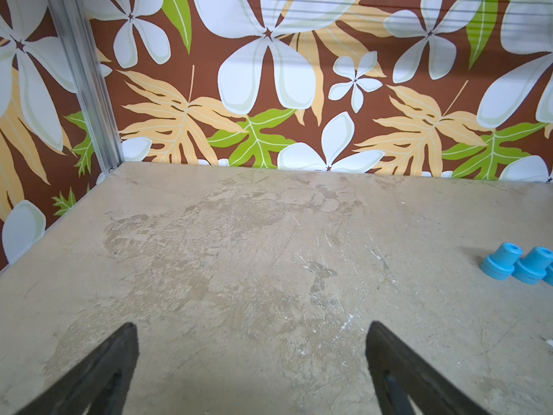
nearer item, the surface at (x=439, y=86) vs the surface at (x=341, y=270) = The surface at (x=341, y=270)
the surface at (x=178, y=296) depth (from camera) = 230 mm
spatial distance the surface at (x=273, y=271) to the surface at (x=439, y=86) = 455 mm
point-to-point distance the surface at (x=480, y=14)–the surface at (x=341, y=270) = 456 mm
